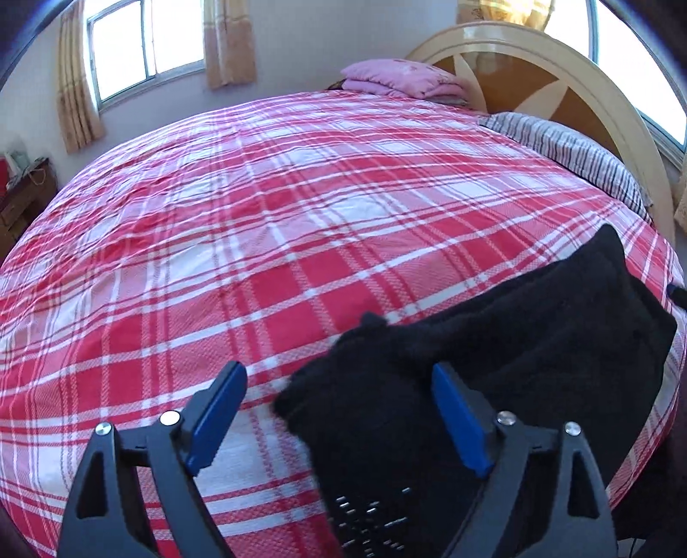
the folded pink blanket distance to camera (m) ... 0.833
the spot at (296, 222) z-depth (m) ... 0.234
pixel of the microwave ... no microwave visible
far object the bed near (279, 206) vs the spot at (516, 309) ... bed near (279, 206)
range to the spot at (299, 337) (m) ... 0.154
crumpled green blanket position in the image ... no crumpled green blanket in this image
